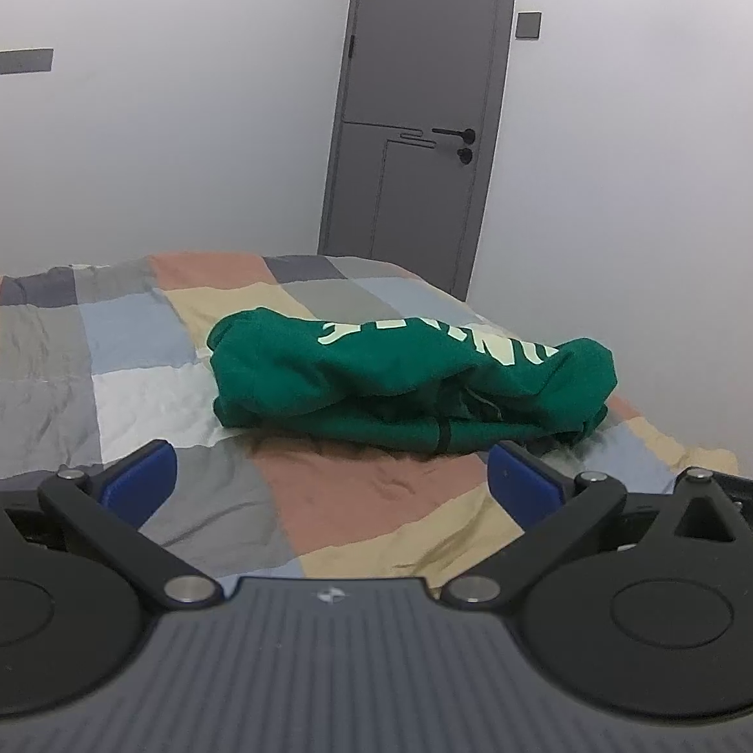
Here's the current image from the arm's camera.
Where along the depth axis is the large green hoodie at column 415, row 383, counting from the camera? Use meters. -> about 0.55 meters
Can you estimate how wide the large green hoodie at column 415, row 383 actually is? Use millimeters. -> about 159 millimeters
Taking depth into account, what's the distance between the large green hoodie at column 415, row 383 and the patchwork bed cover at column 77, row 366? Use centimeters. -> about 47 centimeters
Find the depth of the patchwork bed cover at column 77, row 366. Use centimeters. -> about 63 centimeters
